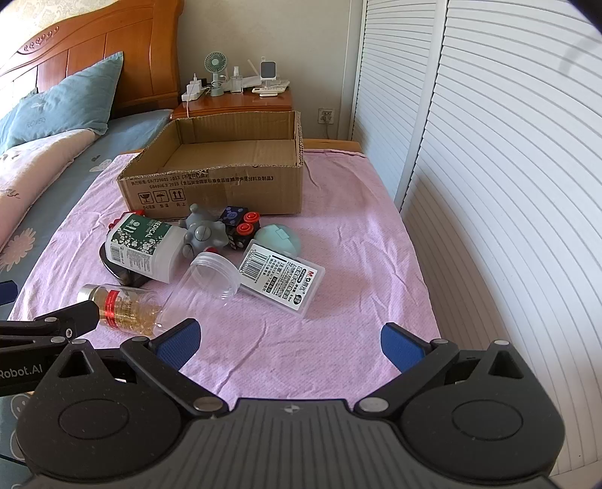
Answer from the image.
Query: What's the distance from my viewpoint to point (435, 155)?
Result: ~54.7 cm
Query: From the camera, how far is point (453, 73)?
Result: ~40.8 cm
Query: When you look at this photo, can you tell me which of the two, point (356, 154) or point (496, 332), is positioned farther away from the camera that took it?
Result: point (356, 154)
